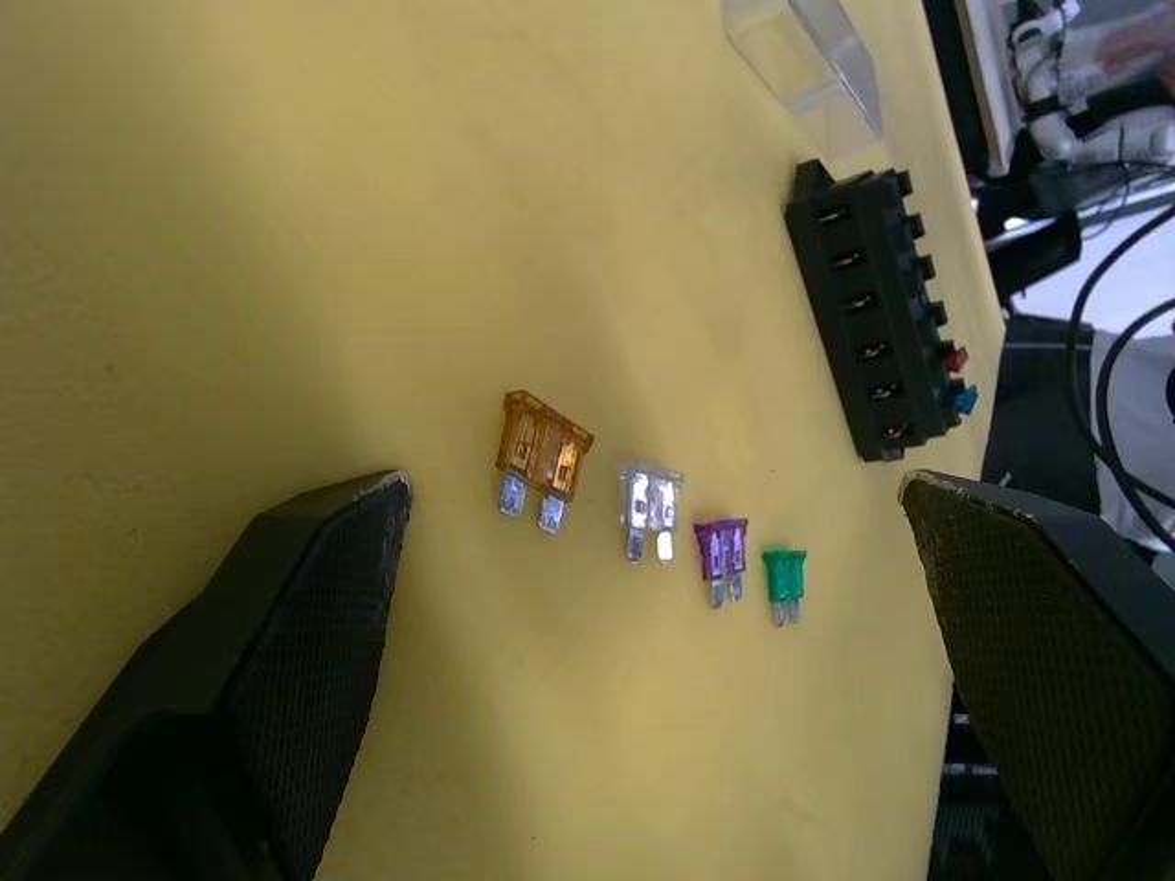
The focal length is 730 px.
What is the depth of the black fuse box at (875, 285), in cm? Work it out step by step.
Real span ≈ 9.1 cm
Edge pixels: (843, 180), (924, 443)
Span in the image = √((924 - 843)² + (443 - 180)²) = 275 px
Distance = focal length × real span / span in the image = 730 × 9.1 / 275 = 24.2 cm
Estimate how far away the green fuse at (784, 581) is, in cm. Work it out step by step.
Real span ≈ 1.8 cm
Edge pixels: (784, 551), (784, 624)
Span in the image = 624 - 551 = 73 px
Distance = focal length × real span / span in the image = 730 × 1.8 / 73 = 18.0 cm
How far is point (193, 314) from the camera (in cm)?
8.1
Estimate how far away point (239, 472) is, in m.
0.08
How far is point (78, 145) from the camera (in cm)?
7.4
